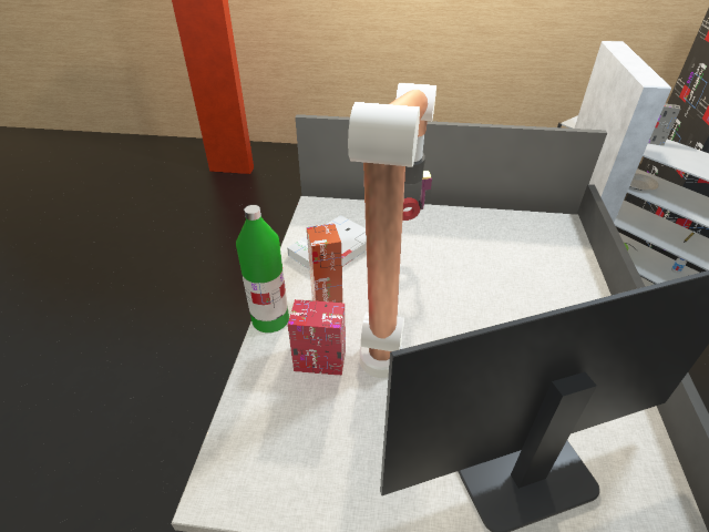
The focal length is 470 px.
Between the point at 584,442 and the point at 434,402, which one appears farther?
the point at 584,442

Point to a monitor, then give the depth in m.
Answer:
(536,397), 0.676 m

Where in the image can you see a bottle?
[263, 273]

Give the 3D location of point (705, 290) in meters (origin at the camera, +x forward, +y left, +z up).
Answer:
(0.631, -0.466, -0.033)

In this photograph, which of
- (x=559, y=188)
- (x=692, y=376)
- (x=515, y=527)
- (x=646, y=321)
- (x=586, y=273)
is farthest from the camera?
(x=692, y=376)

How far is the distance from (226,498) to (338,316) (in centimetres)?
37.2

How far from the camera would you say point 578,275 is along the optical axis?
1245 mm

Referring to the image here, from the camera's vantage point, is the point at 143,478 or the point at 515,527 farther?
the point at 143,478

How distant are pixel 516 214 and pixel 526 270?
10.55 inches

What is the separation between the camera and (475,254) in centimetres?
131.3

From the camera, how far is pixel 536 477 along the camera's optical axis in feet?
2.644

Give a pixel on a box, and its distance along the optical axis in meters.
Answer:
(325, 263), 1.024 meters

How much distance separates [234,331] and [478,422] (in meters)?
1.798

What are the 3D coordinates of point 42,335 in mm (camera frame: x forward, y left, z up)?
(2283, 1499, -333)

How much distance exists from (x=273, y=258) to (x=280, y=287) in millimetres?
89

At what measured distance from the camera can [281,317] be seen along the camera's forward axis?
1084 mm

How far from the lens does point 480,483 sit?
819 mm

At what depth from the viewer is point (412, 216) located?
1.267 m

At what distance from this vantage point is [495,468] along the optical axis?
33.07 inches

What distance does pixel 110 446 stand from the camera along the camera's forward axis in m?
1.849
